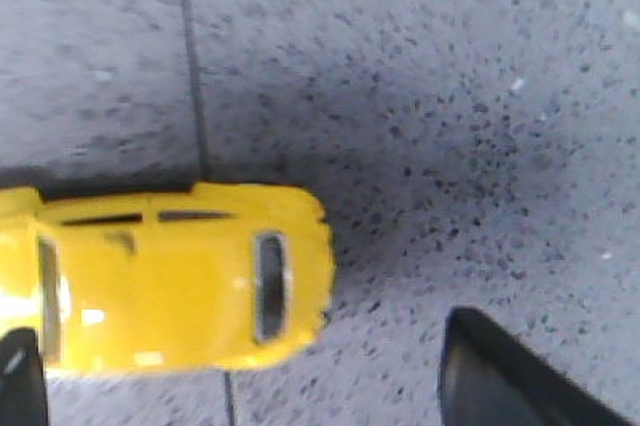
- sideways offset the yellow beetle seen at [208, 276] vs gripper
- Left: 0.4 in.
- What is the projected distance from the fingertips to the yellow beetle along the approach direction?
- 1.9 in.
